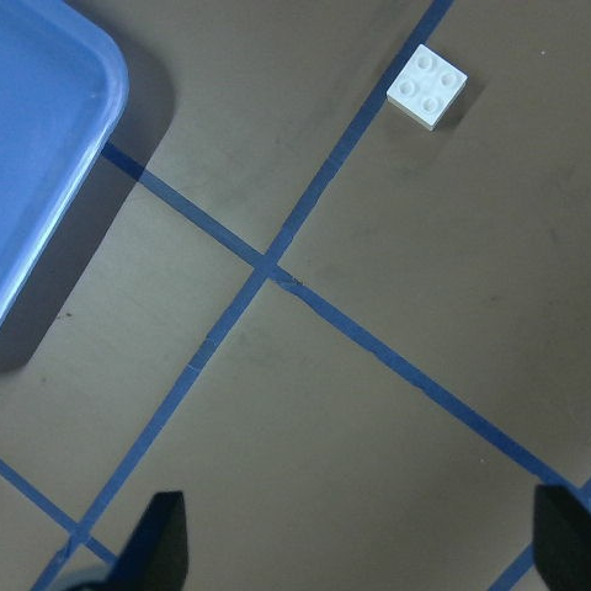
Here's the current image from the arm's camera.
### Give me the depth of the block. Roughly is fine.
31 cm

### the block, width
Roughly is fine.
3 cm

